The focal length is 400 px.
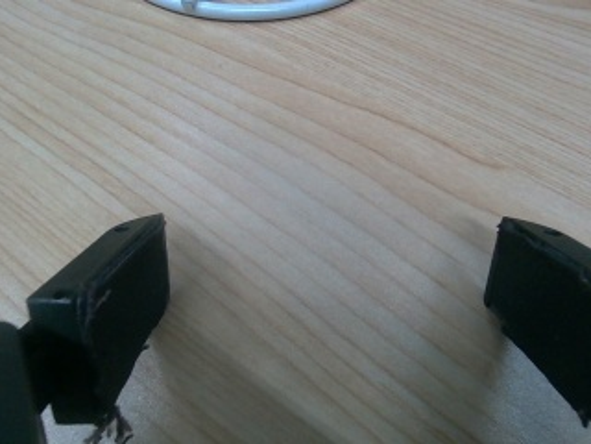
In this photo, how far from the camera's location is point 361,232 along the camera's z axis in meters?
0.111

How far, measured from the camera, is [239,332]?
3.91 inches

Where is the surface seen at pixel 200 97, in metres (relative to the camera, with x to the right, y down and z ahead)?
(-0.032, -0.041, 0.133)

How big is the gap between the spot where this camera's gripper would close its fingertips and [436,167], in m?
0.043

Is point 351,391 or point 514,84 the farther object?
point 514,84

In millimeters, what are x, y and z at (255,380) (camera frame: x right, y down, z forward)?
(-9, 37, 95)

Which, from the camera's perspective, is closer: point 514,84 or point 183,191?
point 183,191

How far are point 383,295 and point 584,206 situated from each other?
0.216ft

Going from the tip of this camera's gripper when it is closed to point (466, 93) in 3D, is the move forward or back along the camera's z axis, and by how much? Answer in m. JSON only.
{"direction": "forward", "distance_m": 0.023}

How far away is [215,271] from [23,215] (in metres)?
0.058

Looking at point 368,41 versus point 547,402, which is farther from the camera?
point 368,41

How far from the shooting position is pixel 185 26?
0.487 ft

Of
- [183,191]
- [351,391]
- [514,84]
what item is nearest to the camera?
[351,391]

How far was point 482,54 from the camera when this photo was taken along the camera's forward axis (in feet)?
0.473

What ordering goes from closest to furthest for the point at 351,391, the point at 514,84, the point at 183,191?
the point at 351,391
the point at 183,191
the point at 514,84

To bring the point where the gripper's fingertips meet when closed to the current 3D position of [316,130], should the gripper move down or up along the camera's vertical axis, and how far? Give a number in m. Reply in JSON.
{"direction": "up", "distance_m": 0.035}

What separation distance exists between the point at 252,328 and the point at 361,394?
0.098ft

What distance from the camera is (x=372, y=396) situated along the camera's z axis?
92mm

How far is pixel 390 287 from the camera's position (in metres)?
0.104

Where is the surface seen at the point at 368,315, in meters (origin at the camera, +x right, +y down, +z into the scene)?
(0.018, 0.023, 0.101)

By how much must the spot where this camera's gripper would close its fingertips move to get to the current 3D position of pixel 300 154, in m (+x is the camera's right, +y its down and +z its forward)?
(-0.005, -0.027, 0.010)

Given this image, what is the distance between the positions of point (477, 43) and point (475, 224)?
76mm

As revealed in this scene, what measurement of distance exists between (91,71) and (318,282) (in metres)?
0.108

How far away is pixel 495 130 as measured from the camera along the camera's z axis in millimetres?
128

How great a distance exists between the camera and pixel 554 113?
0.132 metres

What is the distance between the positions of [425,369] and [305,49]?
0.112 meters

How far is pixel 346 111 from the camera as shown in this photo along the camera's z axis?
0.131 m
